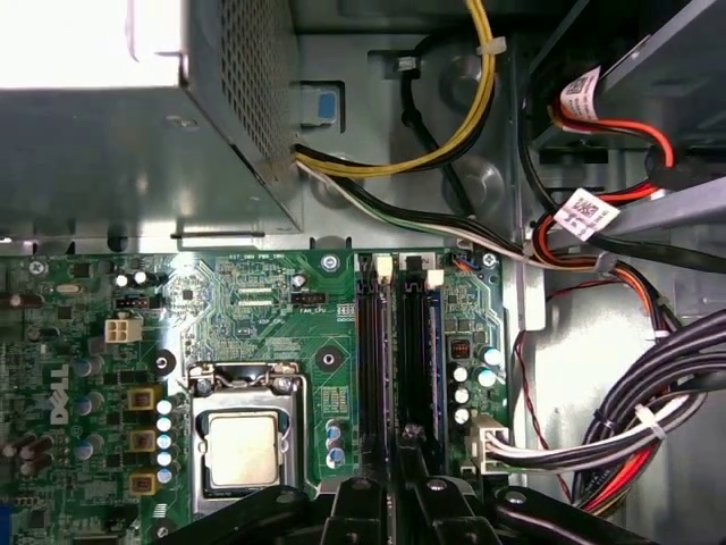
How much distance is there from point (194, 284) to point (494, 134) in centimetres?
15.9

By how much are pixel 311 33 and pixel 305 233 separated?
0.099 m

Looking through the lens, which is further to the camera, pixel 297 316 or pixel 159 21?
pixel 297 316

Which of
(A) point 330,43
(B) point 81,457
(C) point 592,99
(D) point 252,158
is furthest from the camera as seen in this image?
(A) point 330,43

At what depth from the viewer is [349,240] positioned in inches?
8.46

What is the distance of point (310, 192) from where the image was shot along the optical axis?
0.709 ft

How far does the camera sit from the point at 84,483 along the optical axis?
0.650ft

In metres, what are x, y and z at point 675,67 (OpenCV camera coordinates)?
(0.096, -0.065, 0.137)

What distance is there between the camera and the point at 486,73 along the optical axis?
0.484 ft

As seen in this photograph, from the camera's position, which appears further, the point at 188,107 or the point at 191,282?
the point at 191,282

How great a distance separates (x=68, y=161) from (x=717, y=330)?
190mm

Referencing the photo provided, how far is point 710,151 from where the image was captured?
21.5 centimetres

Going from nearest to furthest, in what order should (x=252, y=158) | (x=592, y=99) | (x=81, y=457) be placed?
1. (x=252, y=158)
2. (x=592, y=99)
3. (x=81, y=457)

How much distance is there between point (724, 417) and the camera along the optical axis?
0.736 feet

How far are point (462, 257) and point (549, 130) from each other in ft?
0.225

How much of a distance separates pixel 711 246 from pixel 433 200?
0.367ft

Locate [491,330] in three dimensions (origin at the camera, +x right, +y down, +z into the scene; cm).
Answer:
(5.9, 2.4, 20.5)

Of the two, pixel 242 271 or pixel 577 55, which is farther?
pixel 242 271

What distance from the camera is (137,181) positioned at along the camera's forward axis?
0.116m

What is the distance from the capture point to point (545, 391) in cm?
21.9

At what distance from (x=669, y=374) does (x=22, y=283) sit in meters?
0.265

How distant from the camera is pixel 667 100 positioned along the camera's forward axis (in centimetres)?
16.1

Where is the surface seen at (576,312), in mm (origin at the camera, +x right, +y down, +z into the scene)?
(107, 17, 222)
